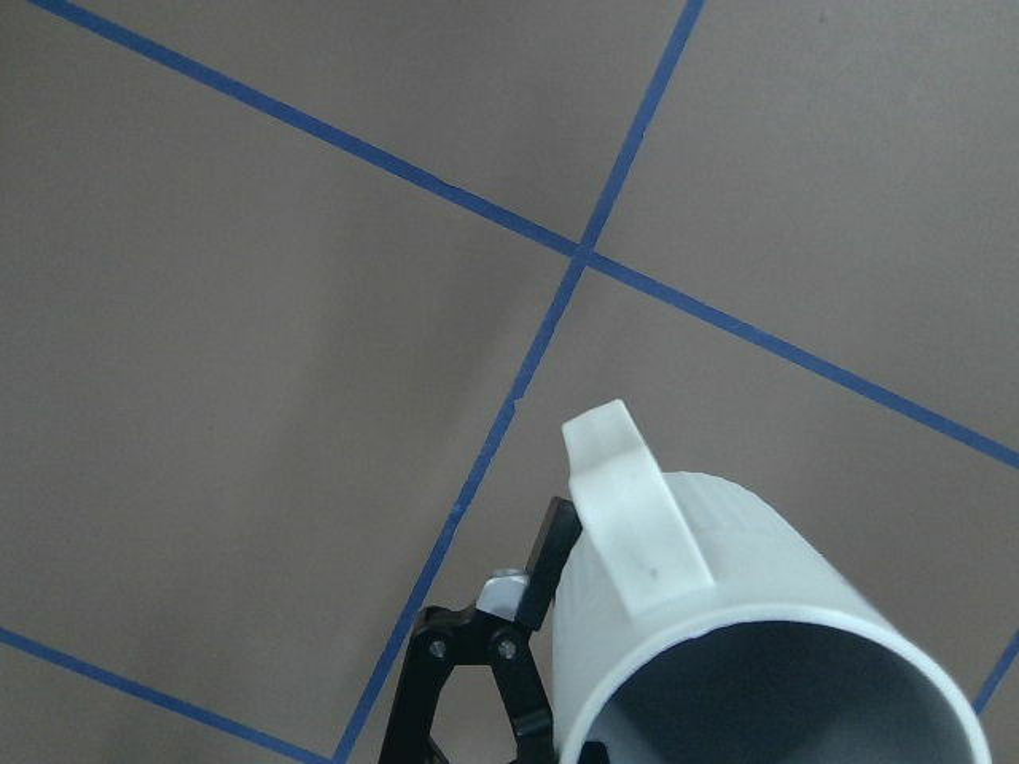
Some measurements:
Give me the width of the handle, please.

The width of the handle is 2.1 centimeters.

What's the straight distance from the handle near (631, 518) over to the cup near (723, 592)?

Going straight from the handle near (631, 518) to the cup near (723, 592) covers 2.5 centimeters.

depth of the cup

Along the camera's viewing axis, the cup is 15.6 centimeters out.

